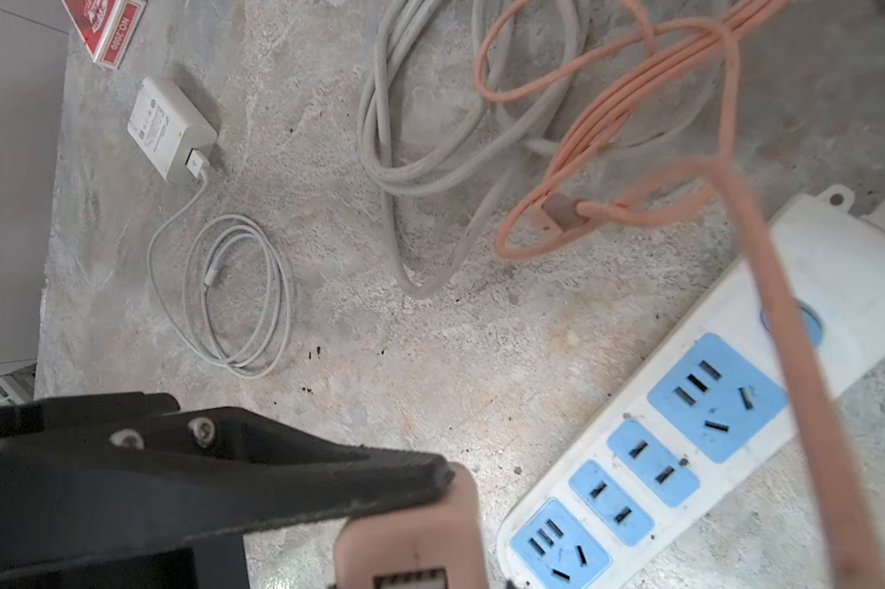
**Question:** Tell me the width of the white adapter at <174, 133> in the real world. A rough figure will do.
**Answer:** The white adapter at <174, 133>: about 50 millimetres.

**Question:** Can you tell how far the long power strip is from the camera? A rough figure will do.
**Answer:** Roughly 199 millimetres from the viewpoint.

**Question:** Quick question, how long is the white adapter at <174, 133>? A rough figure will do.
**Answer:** About 76 millimetres, I think.

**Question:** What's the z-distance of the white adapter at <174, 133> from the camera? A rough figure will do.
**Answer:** Around 363 millimetres.

